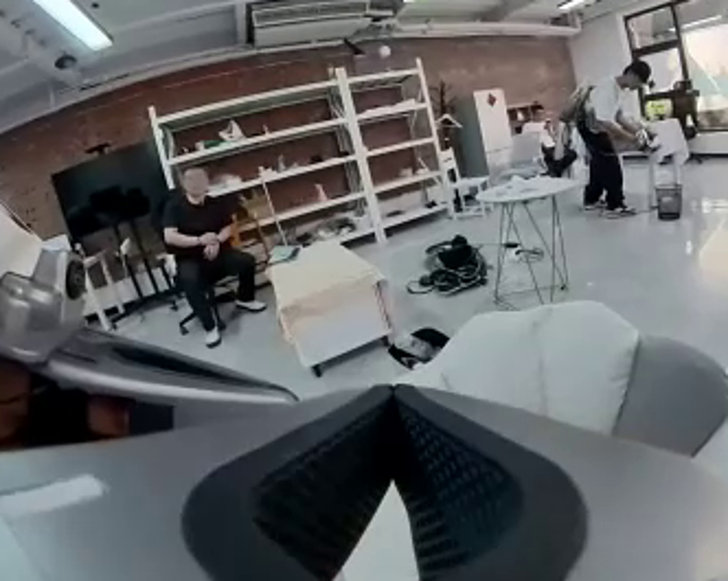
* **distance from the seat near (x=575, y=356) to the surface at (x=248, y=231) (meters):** 3.38
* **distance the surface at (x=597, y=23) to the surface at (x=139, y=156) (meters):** 6.74
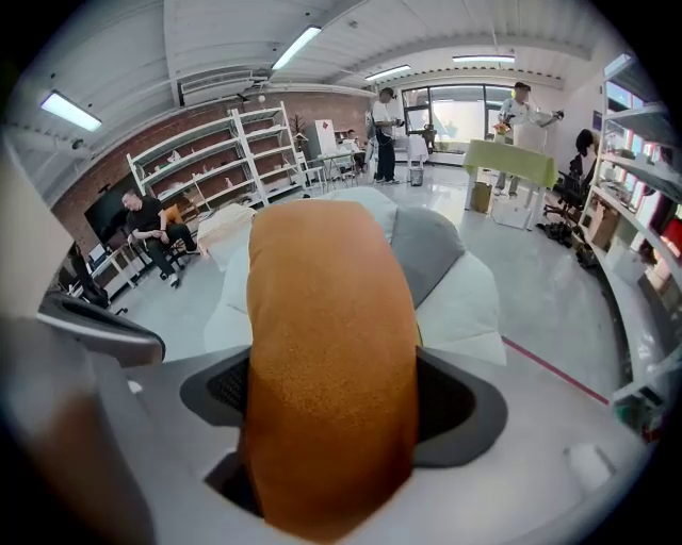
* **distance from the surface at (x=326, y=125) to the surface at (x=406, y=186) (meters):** 2.71
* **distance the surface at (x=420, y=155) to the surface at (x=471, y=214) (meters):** 1.94
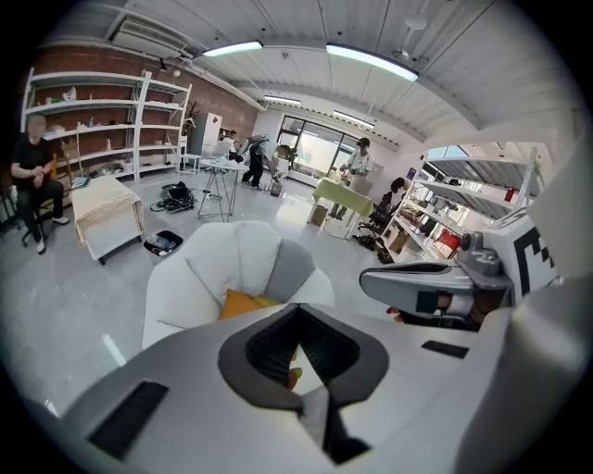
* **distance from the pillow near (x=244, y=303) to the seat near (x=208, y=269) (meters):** 0.20
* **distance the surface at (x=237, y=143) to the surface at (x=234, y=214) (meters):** 4.44
